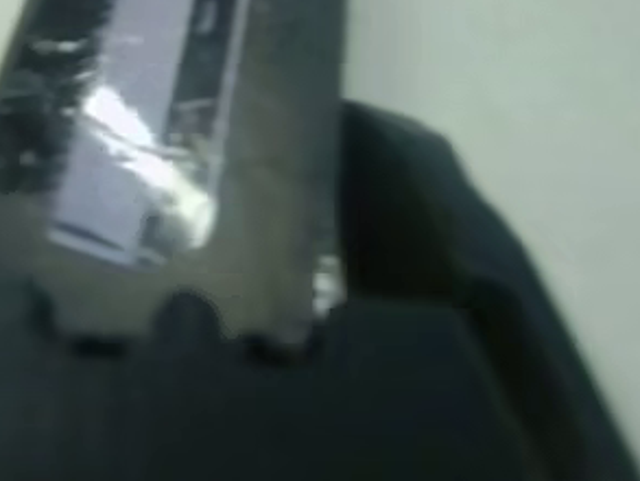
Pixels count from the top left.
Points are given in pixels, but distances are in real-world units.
Straight-line distance, the spot at (431,47) to the spot at (116,228): 7.9 cm.
Of the two, the spot at (396,77) and the spot at (212,110), the farther is the spot at (396,77).
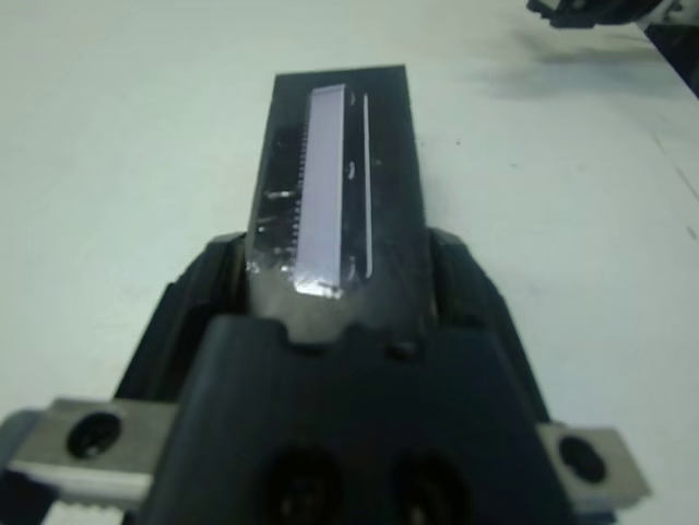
Straight-line distance, the spot at (595,270) to the spot at (643,256): 2.6 cm.
Of the two, the spot at (595,270) and the spot at (638,61), the farther is the spot at (638,61).
